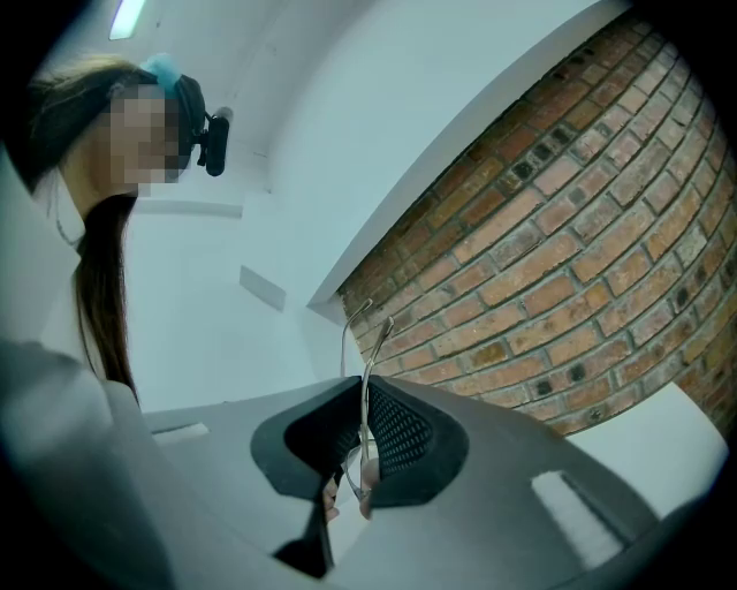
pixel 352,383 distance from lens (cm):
9.5
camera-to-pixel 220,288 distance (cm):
58.1
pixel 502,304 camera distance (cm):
31.9
